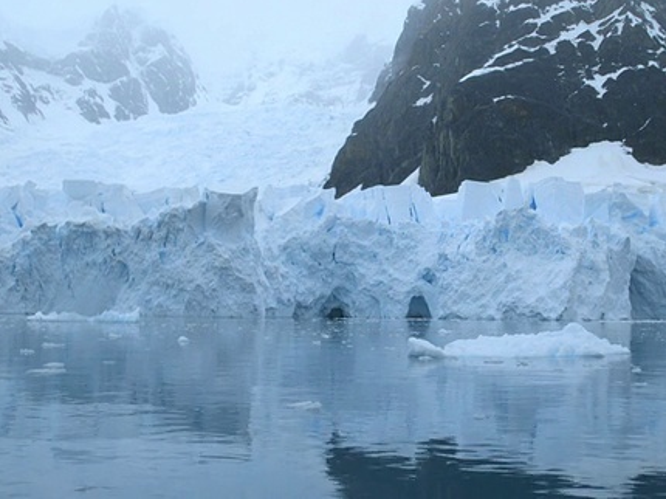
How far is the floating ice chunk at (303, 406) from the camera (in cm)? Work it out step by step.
Edges: (288, 405), (322, 405)
Real span: about 33.4 cm
Apparent span = 322 - 288 = 34 px
Focal length: about 1200 px
Depth = focal length * real span / apparent span = 1200 * 33.4 / 34 = 1178.8 cm
